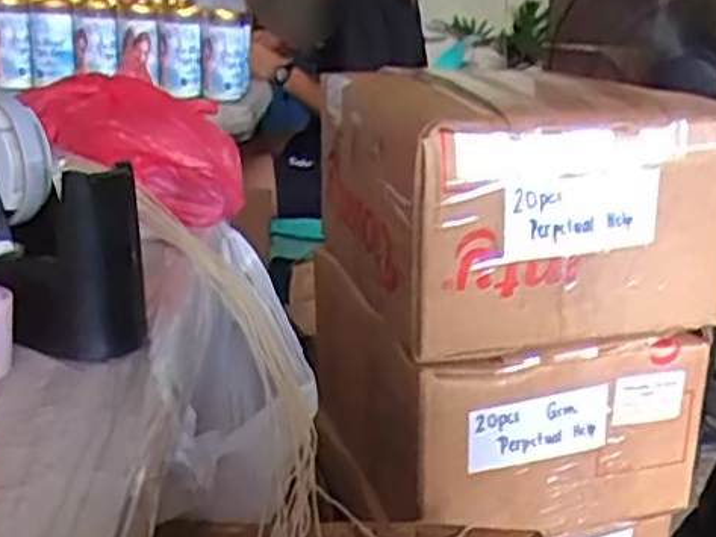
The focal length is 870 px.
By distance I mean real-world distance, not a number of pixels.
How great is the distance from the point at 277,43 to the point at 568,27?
57.7 cm

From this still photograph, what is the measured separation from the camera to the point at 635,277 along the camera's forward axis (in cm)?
79.5

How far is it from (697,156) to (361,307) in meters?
0.425

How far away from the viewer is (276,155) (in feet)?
6.008

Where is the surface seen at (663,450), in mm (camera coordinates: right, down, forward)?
(320, 190, 896)

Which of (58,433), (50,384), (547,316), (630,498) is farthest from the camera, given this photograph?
(630,498)

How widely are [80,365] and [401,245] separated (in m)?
0.387

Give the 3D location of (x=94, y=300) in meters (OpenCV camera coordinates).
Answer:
(-0.144, 0.017, 0.481)

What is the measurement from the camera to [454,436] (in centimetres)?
81.0

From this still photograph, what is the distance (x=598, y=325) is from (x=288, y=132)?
1.153 m

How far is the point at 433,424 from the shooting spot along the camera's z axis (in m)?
0.802

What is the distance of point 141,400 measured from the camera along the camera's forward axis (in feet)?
1.467

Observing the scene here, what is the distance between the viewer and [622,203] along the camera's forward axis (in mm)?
765

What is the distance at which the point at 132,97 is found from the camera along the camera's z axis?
2.609ft

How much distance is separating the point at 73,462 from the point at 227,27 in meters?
1.157

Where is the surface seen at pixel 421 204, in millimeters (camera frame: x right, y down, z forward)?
(53, -53, 722)

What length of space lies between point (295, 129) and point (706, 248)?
3.991 ft

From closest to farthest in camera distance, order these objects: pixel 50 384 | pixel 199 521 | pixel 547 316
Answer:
pixel 50 384 → pixel 199 521 → pixel 547 316

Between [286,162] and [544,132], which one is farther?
[286,162]

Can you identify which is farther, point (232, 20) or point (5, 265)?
point (232, 20)

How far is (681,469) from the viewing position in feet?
3.009

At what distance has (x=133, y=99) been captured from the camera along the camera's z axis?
0.795 m

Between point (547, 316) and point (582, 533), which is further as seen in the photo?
point (582, 533)
